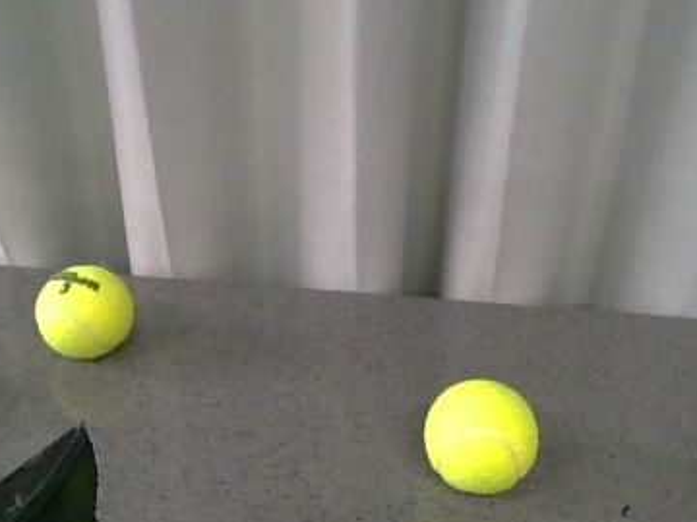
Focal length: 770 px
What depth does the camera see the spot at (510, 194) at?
Roughly 60.9 centimeters.
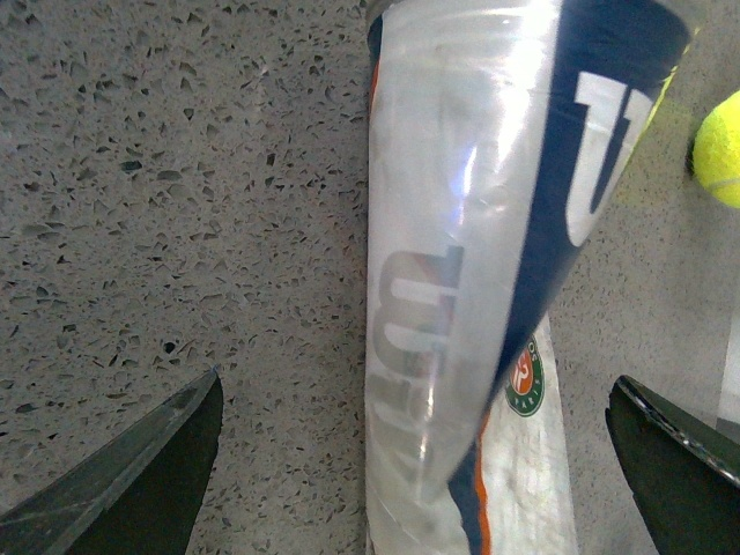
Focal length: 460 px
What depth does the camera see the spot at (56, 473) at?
Roughly 9.8 centimeters.
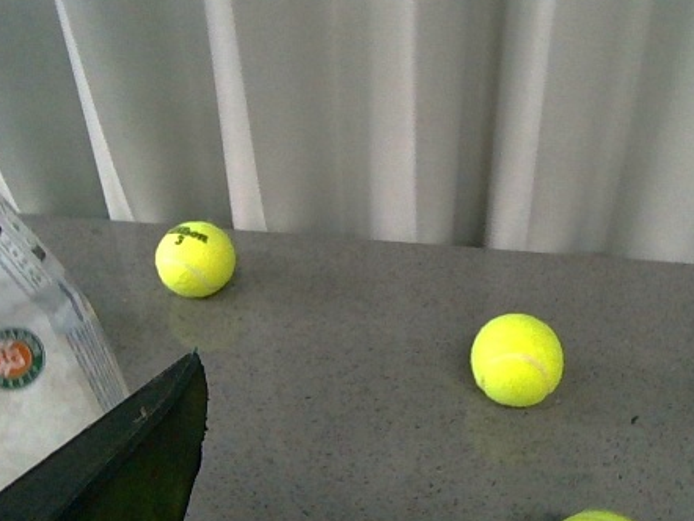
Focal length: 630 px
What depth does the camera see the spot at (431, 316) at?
Roughly 56.1 centimeters.
